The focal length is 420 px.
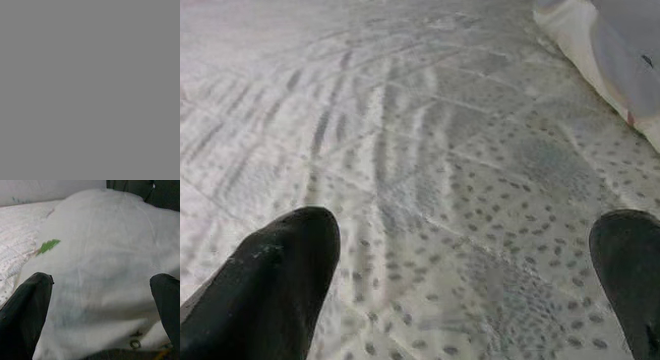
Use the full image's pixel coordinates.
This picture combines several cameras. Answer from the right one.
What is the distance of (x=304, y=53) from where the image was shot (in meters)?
0.754

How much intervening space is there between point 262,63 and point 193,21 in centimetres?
43.8

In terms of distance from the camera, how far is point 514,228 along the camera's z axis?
0.327 meters

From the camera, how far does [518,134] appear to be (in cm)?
45.8

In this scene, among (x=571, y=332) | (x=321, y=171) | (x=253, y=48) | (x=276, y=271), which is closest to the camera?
(x=276, y=271)

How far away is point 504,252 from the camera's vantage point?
0.306 m

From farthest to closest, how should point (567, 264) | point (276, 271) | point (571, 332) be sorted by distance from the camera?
point (567, 264), point (571, 332), point (276, 271)

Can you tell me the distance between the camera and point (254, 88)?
2.093 ft

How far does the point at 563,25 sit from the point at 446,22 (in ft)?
1.115

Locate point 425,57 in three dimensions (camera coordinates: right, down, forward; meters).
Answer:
(0.009, -0.199, 0.684)

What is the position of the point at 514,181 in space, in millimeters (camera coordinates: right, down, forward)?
(88, 2, 382)

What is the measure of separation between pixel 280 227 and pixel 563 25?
1.843 feet

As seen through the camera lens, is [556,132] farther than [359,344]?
Yes

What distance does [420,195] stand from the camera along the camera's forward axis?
1.231 feet

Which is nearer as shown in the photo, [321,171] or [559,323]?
[559,323]

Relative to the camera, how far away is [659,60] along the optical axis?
369mm

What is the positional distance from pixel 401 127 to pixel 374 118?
0.150ft

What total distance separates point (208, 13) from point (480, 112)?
3.003 ft

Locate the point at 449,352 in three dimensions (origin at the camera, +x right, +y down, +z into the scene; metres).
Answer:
(0.017, 0.104, 0.242)

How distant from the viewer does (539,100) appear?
526 mm

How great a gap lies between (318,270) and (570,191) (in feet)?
1.047

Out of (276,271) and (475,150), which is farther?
(475,150)

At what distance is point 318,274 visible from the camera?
9.2 centimetres
